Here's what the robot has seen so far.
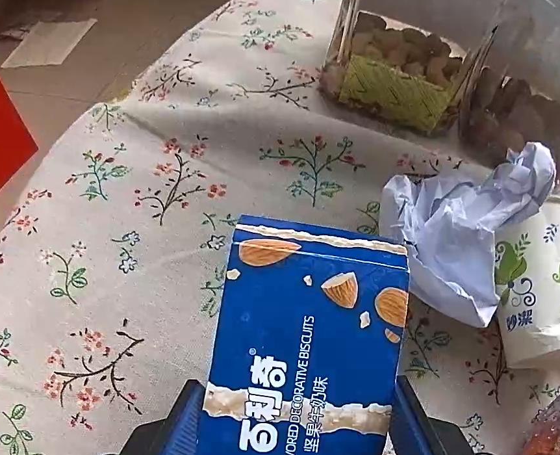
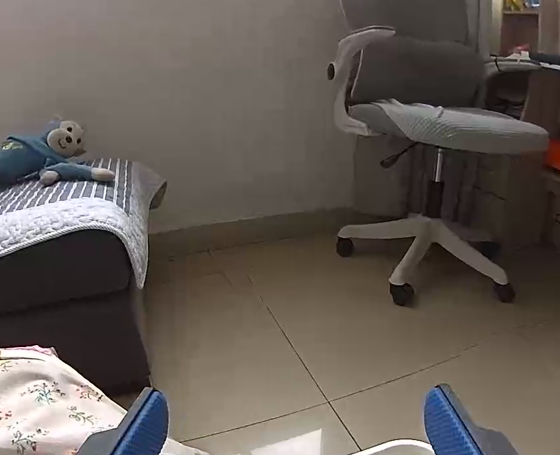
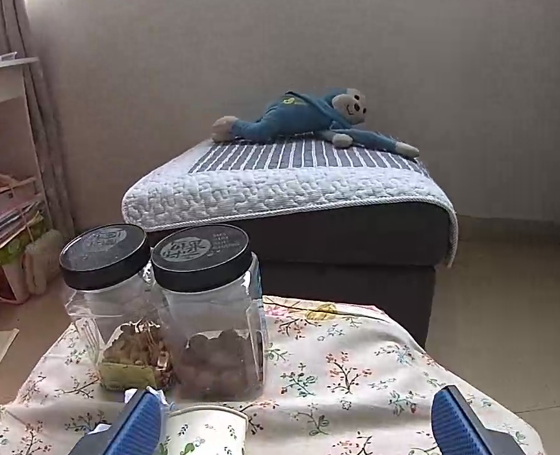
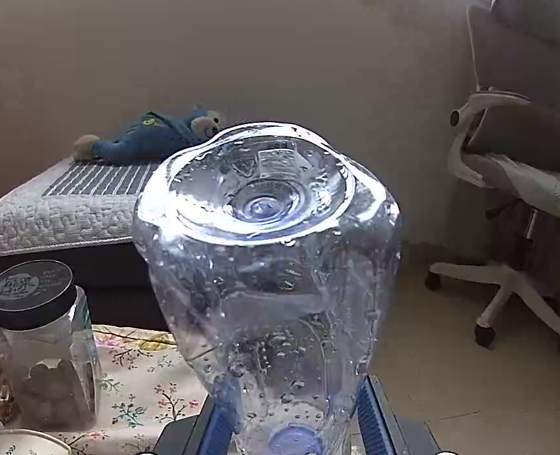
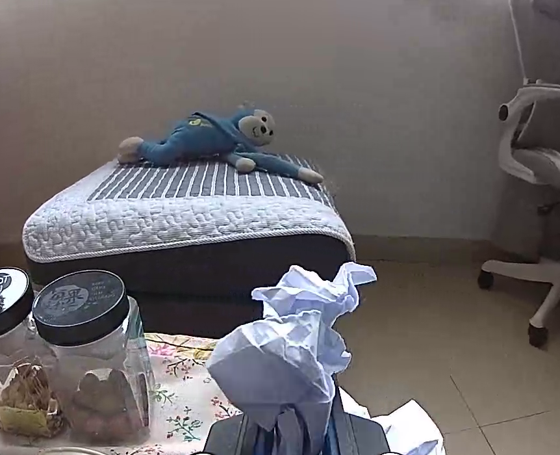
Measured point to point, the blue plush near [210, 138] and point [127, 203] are 0.308 meters apart.
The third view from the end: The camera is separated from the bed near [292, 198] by 0.622 meters.
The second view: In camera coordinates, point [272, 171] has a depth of 1.331 meters.
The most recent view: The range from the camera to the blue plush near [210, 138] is 0.882 meters.
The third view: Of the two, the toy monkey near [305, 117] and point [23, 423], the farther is the toy monkey near [305, 117].
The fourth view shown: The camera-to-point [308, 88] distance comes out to 1.188 meters.
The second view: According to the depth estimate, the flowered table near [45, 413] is 0.345 meters from the camera.
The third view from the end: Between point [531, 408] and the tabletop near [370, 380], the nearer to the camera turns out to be the tabletop near [370, 380].
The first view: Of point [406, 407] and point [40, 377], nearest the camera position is point [406, 407].
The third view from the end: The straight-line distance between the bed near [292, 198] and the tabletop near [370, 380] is 0.318 meters.
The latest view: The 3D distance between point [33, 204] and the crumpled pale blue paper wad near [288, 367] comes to 1.366 meters.
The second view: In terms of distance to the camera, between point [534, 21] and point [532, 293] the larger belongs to point [534, 21].
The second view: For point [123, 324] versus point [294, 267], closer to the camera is point [123, 324].
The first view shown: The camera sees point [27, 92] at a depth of 0.643 meters.
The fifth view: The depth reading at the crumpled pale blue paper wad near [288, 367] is 0.080 meters.
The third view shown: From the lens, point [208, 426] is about 0.293 meters away.
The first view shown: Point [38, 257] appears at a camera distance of 0.194 meters.
